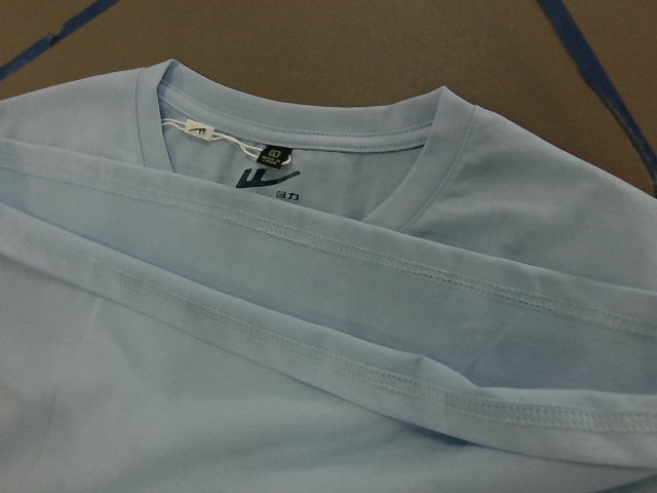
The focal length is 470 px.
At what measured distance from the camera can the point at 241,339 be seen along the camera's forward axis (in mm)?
257

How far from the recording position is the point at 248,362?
0.255 metres

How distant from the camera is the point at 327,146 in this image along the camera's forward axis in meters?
0.257

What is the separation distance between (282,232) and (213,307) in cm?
5.8

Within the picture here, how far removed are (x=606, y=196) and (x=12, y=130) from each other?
0.356 m

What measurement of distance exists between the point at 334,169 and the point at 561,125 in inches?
4.46

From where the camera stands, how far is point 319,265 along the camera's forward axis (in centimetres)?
25.1

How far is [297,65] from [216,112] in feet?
0.179

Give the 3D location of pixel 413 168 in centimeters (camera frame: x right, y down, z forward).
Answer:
(4.3, -3.9, 24.3)

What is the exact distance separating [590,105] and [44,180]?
318mm

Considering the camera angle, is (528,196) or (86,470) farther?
(86,470)

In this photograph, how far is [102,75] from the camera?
300 mm

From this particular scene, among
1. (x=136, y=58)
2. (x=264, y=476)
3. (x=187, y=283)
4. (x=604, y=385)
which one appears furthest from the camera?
(x=136, y=58)

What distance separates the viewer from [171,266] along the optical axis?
10.78 inches

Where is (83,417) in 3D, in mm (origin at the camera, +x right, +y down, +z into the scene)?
(-143, 100, 275)

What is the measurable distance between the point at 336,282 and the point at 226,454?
0.109 m

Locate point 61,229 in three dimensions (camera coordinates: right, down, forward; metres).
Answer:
(-0.168, -0.010, 0.296)

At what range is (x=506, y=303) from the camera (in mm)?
225

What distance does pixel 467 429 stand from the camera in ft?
0.727

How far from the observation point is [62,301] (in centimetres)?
28.9

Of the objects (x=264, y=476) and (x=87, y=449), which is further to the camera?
(x=87, y=449)

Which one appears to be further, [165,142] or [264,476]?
[165,142]

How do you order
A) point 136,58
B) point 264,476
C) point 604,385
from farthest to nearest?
1. point 136,58
2. point 264,476
3. point 604,385
